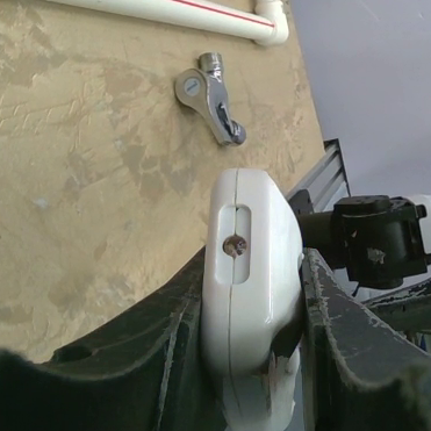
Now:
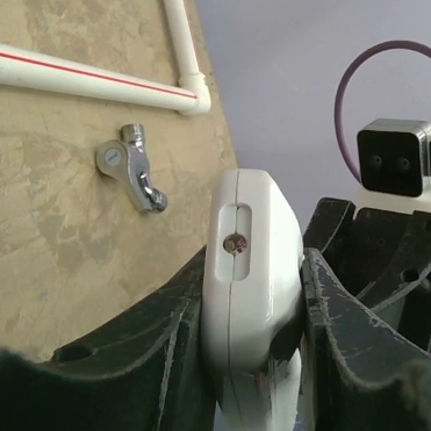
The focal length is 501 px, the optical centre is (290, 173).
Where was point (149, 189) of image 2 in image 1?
[228, 122]
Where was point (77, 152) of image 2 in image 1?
[156, 81]
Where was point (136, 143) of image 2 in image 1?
[214, 73]
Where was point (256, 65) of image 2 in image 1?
out of view
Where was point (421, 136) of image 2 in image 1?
moved
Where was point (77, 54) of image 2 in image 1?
out of view
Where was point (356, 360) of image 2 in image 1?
on the gripper
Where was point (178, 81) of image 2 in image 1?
[254, 9]
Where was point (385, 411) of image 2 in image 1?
on the gripper
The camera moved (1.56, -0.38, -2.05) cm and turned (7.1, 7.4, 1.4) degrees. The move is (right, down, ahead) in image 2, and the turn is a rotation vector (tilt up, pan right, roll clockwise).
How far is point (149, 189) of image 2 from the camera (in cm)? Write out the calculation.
In image 1: (228, 122)
Lens distortion: small
Corrected for the turn = (228, 122) rotated by (-7.1, -7.4, -1.4) degrees = (161, 186)
Parallax in x = 161 − 149 = 12 px
Pixels from centre = 161 − 290 = -129 px
Depth = (focal length × move right − pixels from centre × move ahead) / parallax = (501 × 1.56 − (-129) × (-2.05)) / 12 = (781.56 − 264.45) / 12 = 517.11 / 12 = 43.1 cm
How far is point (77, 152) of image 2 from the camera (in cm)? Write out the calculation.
In image 1: (156, 81)
Lens distortion: small
Corrected for the turn = (156, 81) rotated by (-7.1, -7.4, -1.4) degrees = (85, 146)
Parallax in x = 85 − 77 = 8 px, too small to triangulate
Depth by eye ≈ 38.6 cm
